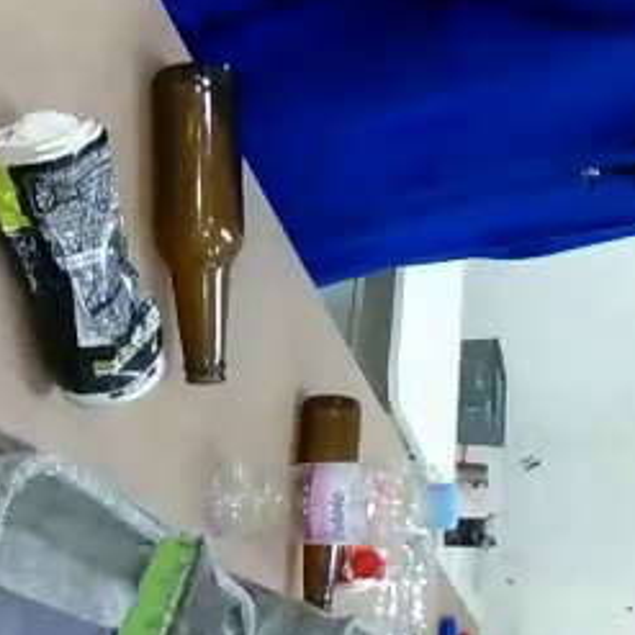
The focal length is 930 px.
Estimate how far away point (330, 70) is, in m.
0.76
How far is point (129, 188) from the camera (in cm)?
52.9
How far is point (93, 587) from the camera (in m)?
0.44
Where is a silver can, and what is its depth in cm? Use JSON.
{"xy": [75, 260], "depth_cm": 40.4}
